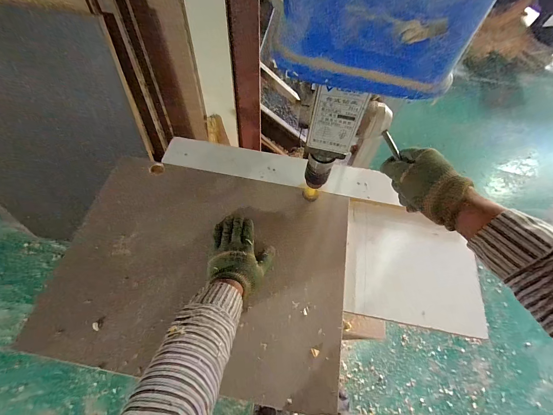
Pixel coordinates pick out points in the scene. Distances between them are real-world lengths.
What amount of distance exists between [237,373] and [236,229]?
26.9 centimetres

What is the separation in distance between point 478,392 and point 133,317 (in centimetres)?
160.8

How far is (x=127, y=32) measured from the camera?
0.752 m

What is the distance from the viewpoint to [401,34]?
215mm

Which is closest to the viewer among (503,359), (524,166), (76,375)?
(76,375)

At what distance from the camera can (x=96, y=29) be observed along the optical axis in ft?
2.164

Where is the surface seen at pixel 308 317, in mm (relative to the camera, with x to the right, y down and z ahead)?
(63, 219, 504)

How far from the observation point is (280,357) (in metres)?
0.470

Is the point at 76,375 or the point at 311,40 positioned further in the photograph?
the point at 76,375

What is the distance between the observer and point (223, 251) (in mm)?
515

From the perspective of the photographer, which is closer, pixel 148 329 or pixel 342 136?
pixel 342 136

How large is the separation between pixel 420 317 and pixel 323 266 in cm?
22.7

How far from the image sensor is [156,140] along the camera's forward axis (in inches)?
36.77

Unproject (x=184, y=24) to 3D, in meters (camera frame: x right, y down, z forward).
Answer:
(-0.276, -0.547, 0.758)

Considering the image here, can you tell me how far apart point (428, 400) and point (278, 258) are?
4.168 feet

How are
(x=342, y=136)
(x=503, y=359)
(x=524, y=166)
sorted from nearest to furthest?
(x=342, y=136)
(x=503, y=359)
(x=524, y=166)

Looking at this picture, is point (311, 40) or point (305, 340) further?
point (305, 340)

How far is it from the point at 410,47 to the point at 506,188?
228.5 cm

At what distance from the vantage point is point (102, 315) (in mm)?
488

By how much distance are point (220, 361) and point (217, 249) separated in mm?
220

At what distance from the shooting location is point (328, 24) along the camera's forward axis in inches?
8.68

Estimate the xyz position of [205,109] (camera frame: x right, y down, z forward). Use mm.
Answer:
(-276, -378, 982)

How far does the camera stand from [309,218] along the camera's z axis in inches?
23.64
